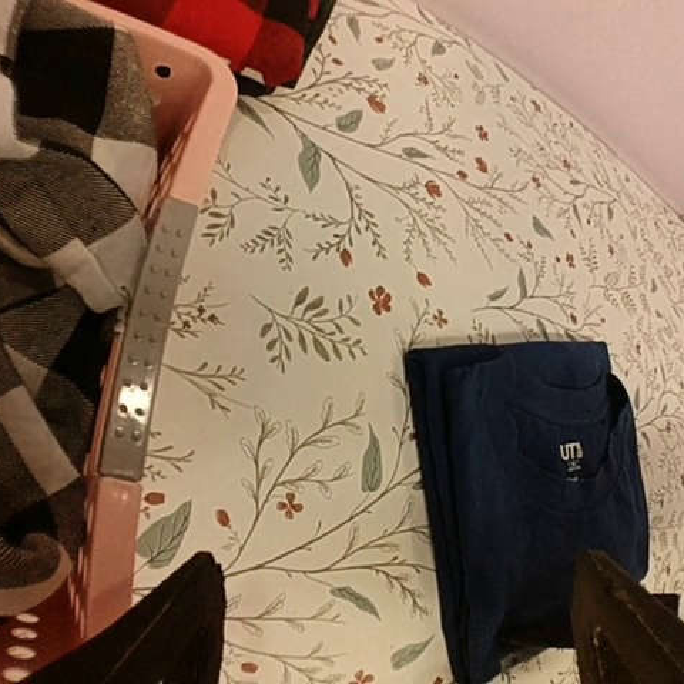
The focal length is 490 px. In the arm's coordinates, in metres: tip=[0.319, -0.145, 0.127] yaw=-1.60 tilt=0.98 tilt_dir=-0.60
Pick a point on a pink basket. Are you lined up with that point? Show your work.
Pink basket: pixel (183, 156)
Where the gripper would land if it went straight down: (214, 529)
Gap right in the picture ≈ -0.050 m
Gap up in the picture ≈ 0.114 m
Picture right, in the arm's axes = (cos(yaw), sin(yaw)) = (cos(-1.60), sin(-1.60)) = (-0.029, -1.000)
Picture up, in the arm's axes = (-sin(yaw), cos(yaw)) = (1.000, -0.029)
Move = gap right · picture right + gap up · picture up = -0.050 · (-0.029, -1.000) + 0.114 · (1.000, -0.029) = (0.115, 0.047) m
Target = tip + move = (0.319, -0.145) + (0.115, 0.047) = (0.434, -0.098) m
Distance to move = √(0.115² + 0.047²) = 0.124 m
Lined up (within 0.02 m)? 0.124 ≥ 0.02, so no
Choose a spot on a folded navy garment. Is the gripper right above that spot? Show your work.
Folded navy garment: pixel (529, 499)
Where the gripper would land if it went straight down: (214, 529)
Gap right in the picture ≈ 0.186 m
Gap up in the picture ≈ 0.013 m
Picture right, in the arm's axes = (cos(yaw), sin(yaw)) = (cos(-1.60), sin(-1.60)) = (-0.029, -1.000)
Picture up, in the arm's axes = (-sin(yaw), cos(yaw)) = (1.000, -0.029)
Move = gap right · picture right + gap up · picture up = 0.186 · (-0.029, -1.000) + 0.013 · (1.000, -0.029) = (0.008, -0.186) m
Target = tip + move = (0.319, -0.145) + (0.008, -0.186) = (0.327, -0.331) m
Distance to move = √(0.008² + (-0.186)²) = 0.186 m
Lined up (within 0.02 m)? 0.186 ≥ 0.02, so no
